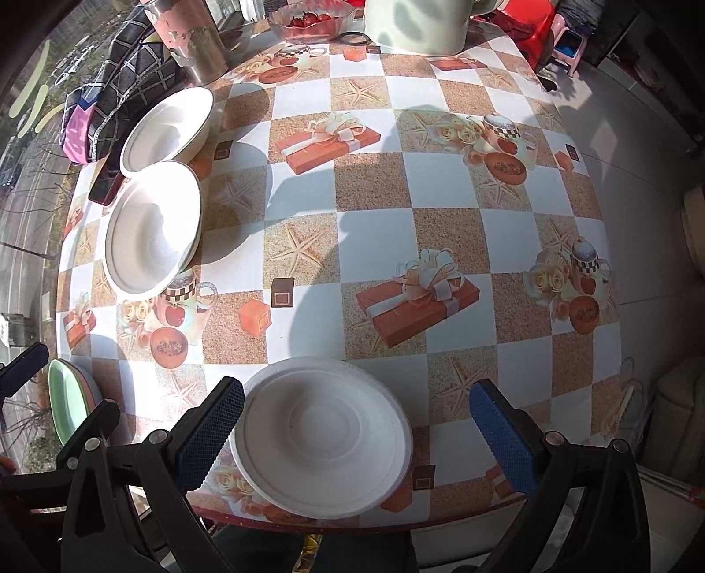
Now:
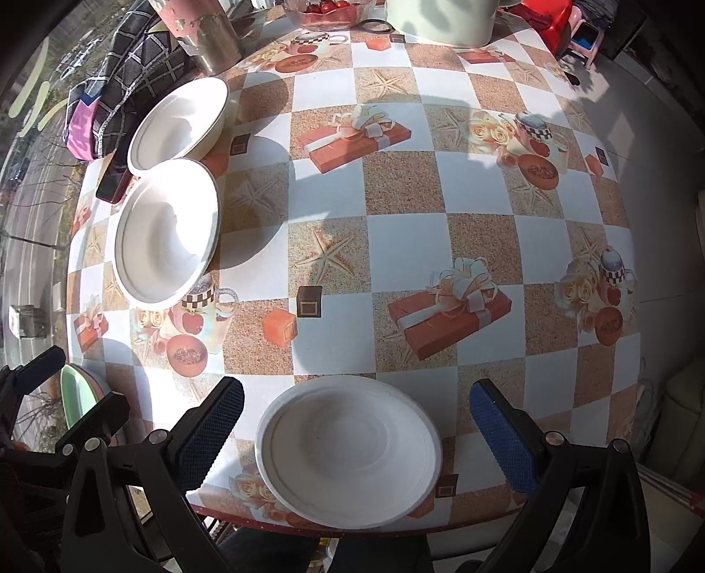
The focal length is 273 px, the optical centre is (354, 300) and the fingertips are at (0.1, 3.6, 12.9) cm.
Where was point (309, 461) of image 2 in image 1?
[284, 450]
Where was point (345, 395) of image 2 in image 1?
[315, 381]
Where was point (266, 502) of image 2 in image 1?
[244, 495]
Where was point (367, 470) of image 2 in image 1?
[340, 460]
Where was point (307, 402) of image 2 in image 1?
[278, 388]
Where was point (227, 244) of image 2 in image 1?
[208, 241]
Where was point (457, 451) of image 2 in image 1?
[432, 441]
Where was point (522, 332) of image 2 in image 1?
[492, 320]
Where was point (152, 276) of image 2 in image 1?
[138, 271]
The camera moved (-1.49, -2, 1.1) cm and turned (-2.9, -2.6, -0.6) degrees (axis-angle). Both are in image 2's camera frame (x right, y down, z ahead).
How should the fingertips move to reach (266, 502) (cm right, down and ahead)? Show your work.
Same point in image 1: (244, 495)
Lens distortion: too large to triangulate
Estimated depth ≈ 21.1 cm
Right of the camera ≈ -9.0 cm
Down from the camera ≈ 20.6 cm
From the fingertips = (right, down, depth) − fingertips = (-9.0, 20.6, 21.1) − (0.1, 3.6, 12.9) = (-9.1, 17.0, 8.2) cm
Between the fingers? no
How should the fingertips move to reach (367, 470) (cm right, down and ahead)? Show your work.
Same point in image 1: (340, 460)
Lens distortion: too large to triangulate
Estimated depth ≈ 20.2 cm
Right of the camera ≈ 1.1 cm
Down from the camera ≈ 14.6 cm
From the fingertips = (right, down, depth) − fingertips = (1.1, 14.6, 20.2) − (0.1, 3.6, 12.9) = (1.0, 11.0, 7.3) cm
Between the fingers? no
